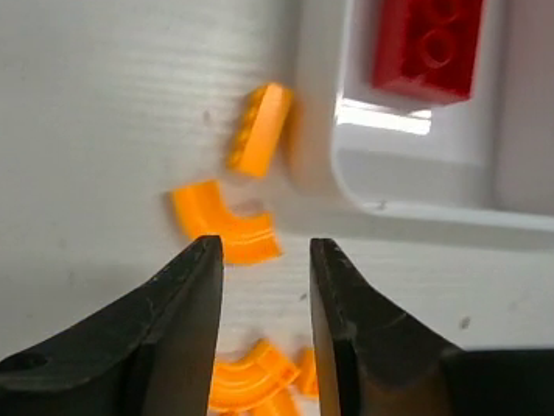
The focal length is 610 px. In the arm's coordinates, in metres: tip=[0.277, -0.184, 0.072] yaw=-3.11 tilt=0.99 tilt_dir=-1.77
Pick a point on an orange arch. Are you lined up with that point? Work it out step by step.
Orange arch: at (203, 214)
Spot straight below the gripper: (219, 243)
Error right in the image ~ -0.008 m
Error up in the image ~ 0.010 m
Image right, in the arm's axes = (cos(yaw), sin(yaw)) = (cos(-3.11), sin(-3.11)) = (-1.000, -0.032)
Image up, in the arm's axes = (-sin(yaw), cos(yaw)) = (0.032, -1.000)
Move = error right * image right + error up * image up = -0.008 * (-1.000, -0.032) + 0.010 * (0.032, -1.000) = (0.008, -0.010) m
Target = tip + move = (0.277, -0.184) + (0.008, -0.010) = (0.285, -0.194) m
Distance to move = sqrt(0.008**2 + (-0.010)**2) = 0.013 m
Lined up (within 0.02 m)? 0.013 < 0.02, so yes
